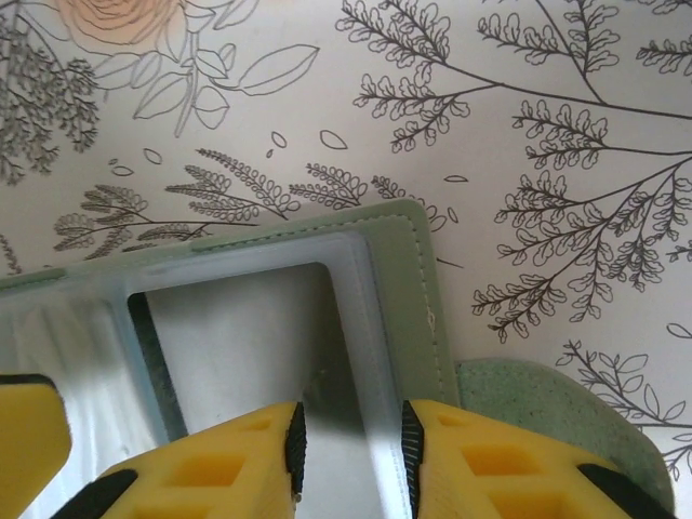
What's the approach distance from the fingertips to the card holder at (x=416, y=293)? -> Approx. 0.015 m.
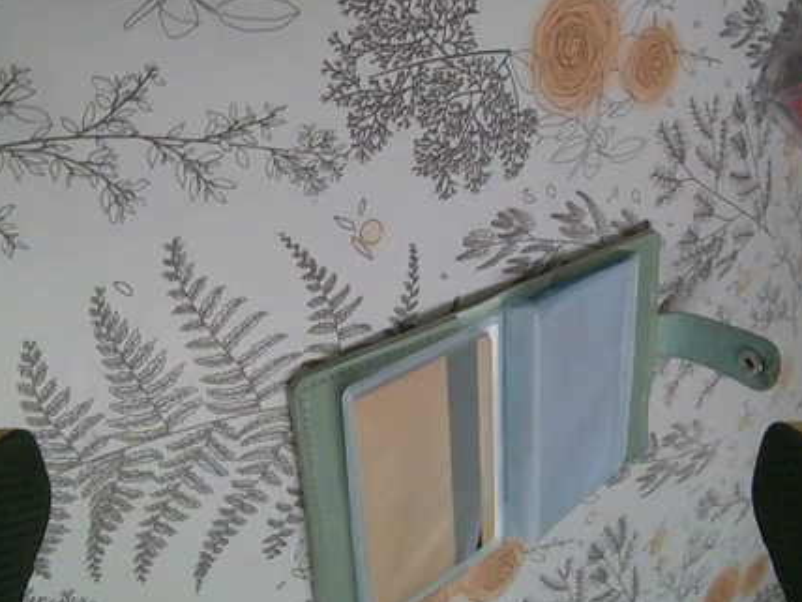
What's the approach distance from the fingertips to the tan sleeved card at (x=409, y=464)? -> Approx. 0.097 m.
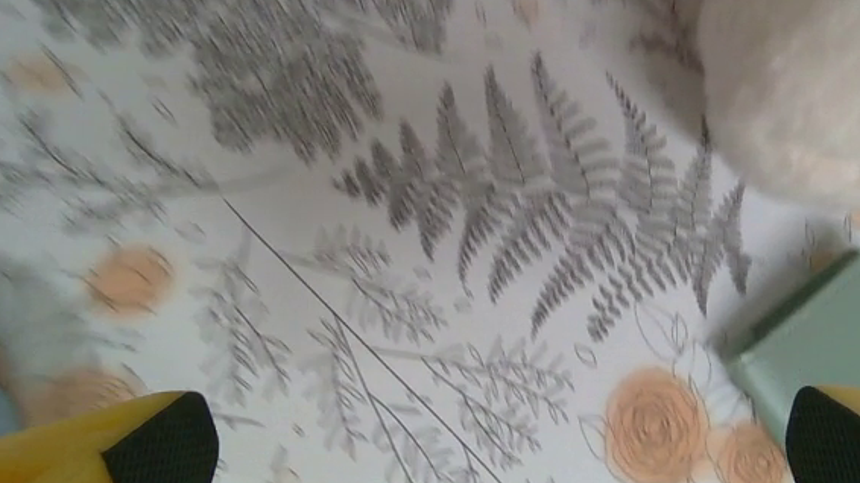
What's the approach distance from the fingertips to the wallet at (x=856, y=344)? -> Approx. 0.096 m.
